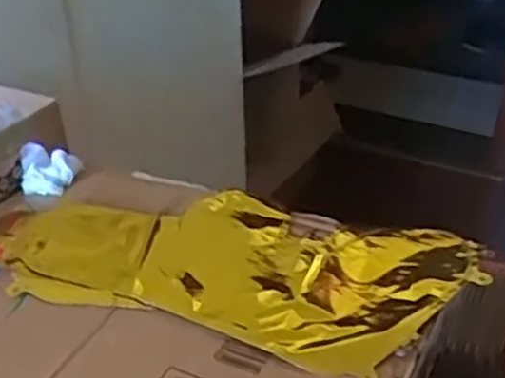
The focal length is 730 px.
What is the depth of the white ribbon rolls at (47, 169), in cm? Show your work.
Endpoints: (20, 167), (82, 167)
True size ≈ 6.6 cm
Size in pixels = 82 - 20 = 62 px
Depth = focal length × true size / size in pixels = 730 × 6.6 / 62 = 77.7 cm
